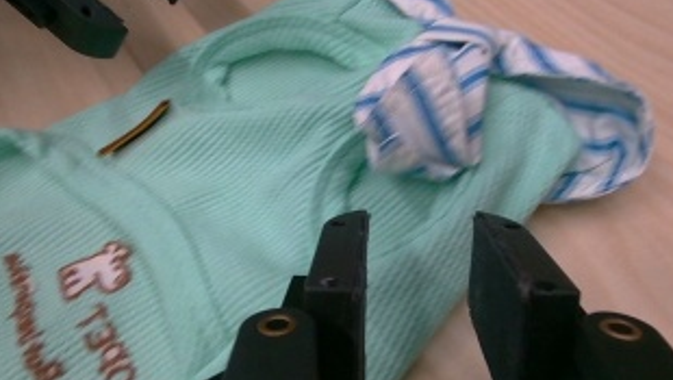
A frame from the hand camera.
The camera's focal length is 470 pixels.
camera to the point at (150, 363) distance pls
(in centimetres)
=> I'd say 14.8 cm.
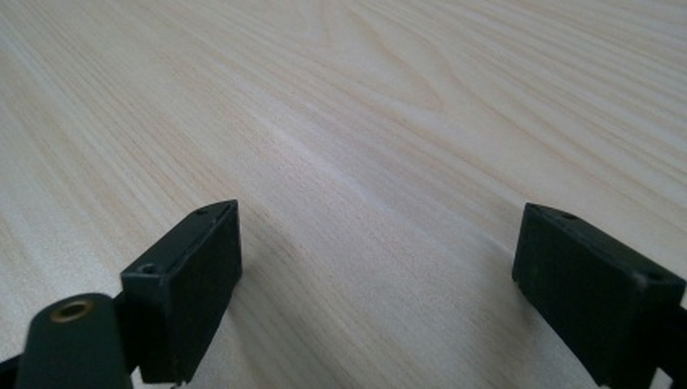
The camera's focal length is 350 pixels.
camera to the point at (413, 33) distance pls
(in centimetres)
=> I'd say 15.5 cm.
